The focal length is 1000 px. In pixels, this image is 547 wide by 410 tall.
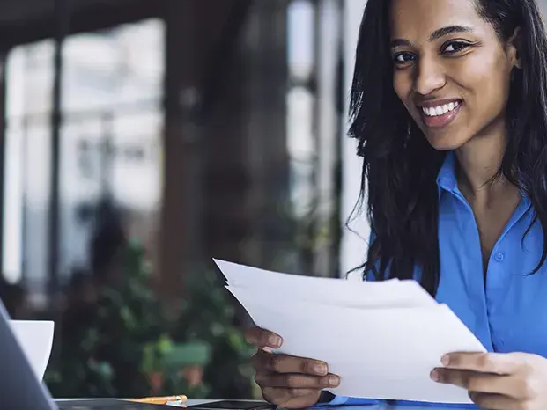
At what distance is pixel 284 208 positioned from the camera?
15.2 ft

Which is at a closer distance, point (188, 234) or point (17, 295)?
point (17, 295)

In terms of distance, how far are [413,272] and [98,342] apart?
7.33 ft

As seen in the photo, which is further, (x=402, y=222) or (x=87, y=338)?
(x=87, y=338)

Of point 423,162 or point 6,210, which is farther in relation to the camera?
point 6,210

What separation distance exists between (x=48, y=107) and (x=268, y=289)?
3.53 meters

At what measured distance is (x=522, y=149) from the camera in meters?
1.49

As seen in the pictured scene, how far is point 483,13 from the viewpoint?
1506 mm

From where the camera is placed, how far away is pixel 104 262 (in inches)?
181

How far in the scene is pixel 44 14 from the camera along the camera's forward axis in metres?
4.36

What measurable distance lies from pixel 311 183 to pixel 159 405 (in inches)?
131

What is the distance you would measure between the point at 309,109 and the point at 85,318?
1.33 meters

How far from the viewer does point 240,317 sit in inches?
174

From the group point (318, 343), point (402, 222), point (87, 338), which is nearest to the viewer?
point (318, 343)

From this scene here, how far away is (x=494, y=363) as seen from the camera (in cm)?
97

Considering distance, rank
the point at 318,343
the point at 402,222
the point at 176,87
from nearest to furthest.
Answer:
the point at 318,343 → the point at 402,222 → the point at 176,87

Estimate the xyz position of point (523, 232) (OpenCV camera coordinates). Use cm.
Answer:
(36, 4, 142)

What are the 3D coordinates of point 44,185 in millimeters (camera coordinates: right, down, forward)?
(-985, -85, 4340)

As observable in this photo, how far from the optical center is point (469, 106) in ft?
4.86

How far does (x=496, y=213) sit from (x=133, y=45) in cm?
361

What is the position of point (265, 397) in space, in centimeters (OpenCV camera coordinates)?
(-1, 25, 129)

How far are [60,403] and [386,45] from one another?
85 centimetres

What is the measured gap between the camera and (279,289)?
101 centimetres
